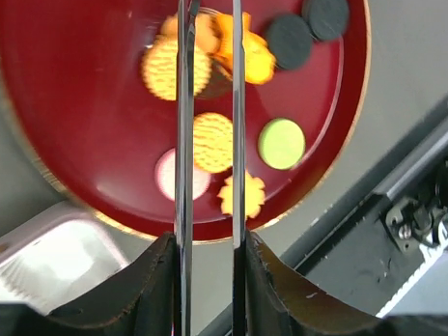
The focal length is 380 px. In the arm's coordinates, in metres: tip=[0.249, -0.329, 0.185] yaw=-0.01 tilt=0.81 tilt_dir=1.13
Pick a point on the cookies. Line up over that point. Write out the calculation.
Cookies: pixel (168, 67)
Where the gripper would land: (128, 188)
Gap right in the picture ~ 0.027 m
Gap up in the picture ~ 0.089 m
Picture right, in the arm's axes = (cos(yaw), sin(yaw)) = (cos(-0.01), sin(-0.01)) = (1.000, -0.010)
Picture up, in the arm's axes = (-sin(yaw), cos(yaw)) = (0.010, 1.000)
Move = gap right * picture right + gap up * picture up = 0.027 * (1.000, -0.010) + 0.089 * (0.010, 1.000) = (0.028, 0.089) m
Target = tip + move = (0.249, -0.329) + (0.028, 0.089) = (0.277, -0.240) m
Length of the move = sqrt(0.028**2 + 0.089**2) = 0.093 m
Lined up before the move (within 0.02 m)? 0.093 >= 0.02, so no
